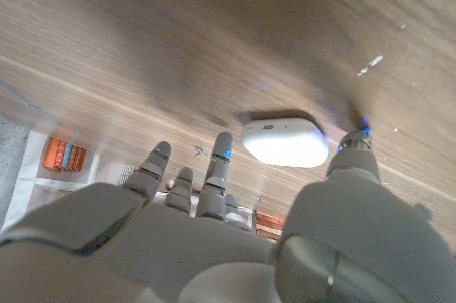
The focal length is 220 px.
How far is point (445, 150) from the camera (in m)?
0.135
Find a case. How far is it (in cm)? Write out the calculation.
Location: (285, 141)
Edges: (242, 142), (326, 142)
Apparent size = 326 − 242 = 84 px
Physical size ≈ 5.8 cm
Distance = focal length × physical size ÷ apparent size = 220 × 5.8 ÷ 84 = 15.2 cm
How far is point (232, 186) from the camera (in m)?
0.474
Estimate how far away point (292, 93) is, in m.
0.129
